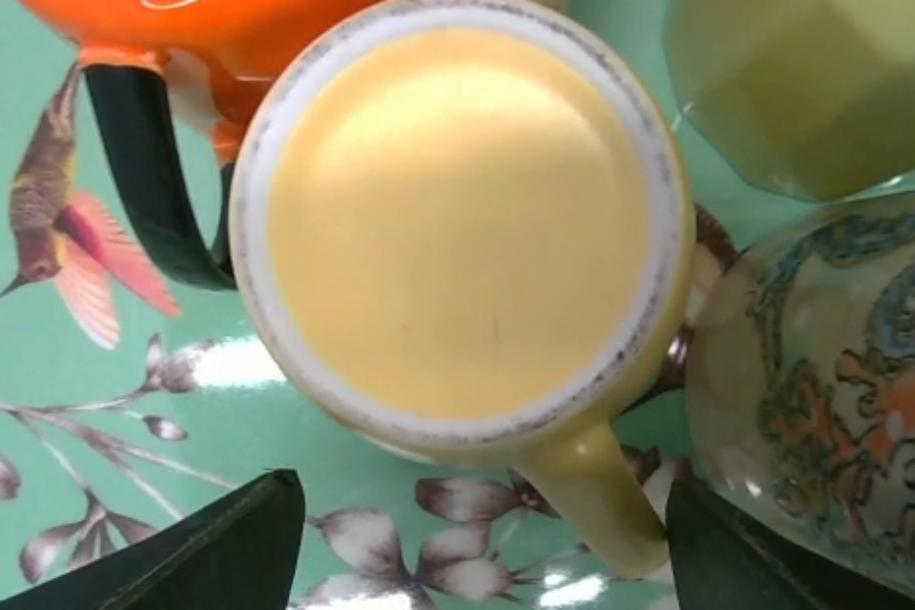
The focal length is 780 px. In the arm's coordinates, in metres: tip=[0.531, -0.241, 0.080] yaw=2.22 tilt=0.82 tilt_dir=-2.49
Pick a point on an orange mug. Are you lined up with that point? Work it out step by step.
Orange mug: at (187, 16)
Spot straight below the gripper: (490, 456)
Gap right in the picture ≈ -0.043 m
Gap up in the picture ≈ 0.078 m
Picture right, in the arm's axes = (cos(yaw), sin(yaw)) = (cos(2.22), sin(2.22)) = (-0.605, 0.797)
Picture up, in the arm's axes = (-sin(yaw), cos(yaw)) = (-0.797, -0.605)
Move = gap right × picture right + gap up × picture up = -0.043 × (-0.605, 0.797) + 0.078 × (-0.797, -0.605) = (-0.036, -0.081) m
Goal = tip + move = (0.531, -0.241) + (-0.036, -0.081) = (0.495, -0.322) m
Length of the move = √((-0.036)² + (-0.081)²) = 0.089 m
Lined up (within 0.02 m)? 0.089 ≥ 0.02, so no
